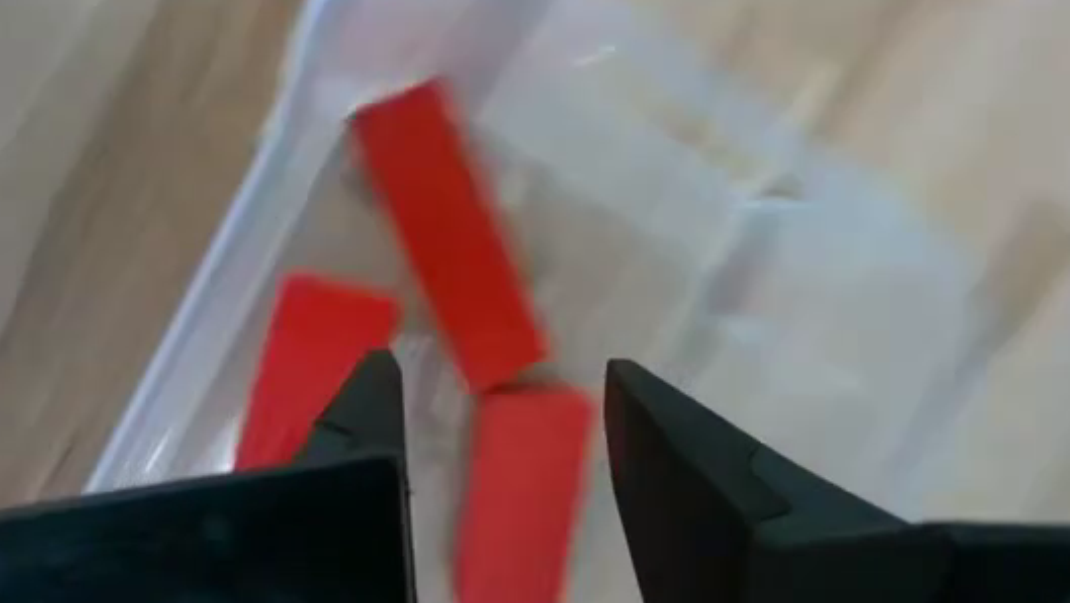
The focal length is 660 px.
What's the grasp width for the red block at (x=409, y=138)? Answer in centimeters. About 2.2 centimeters across.
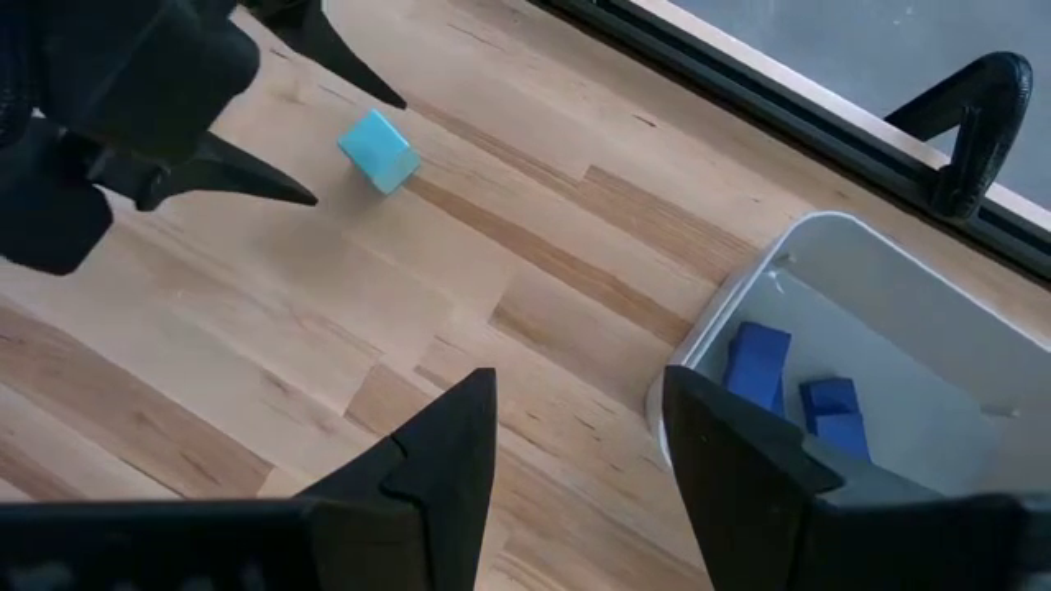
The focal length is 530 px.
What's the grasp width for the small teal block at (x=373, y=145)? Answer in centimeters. About 2.9 centimeters across.
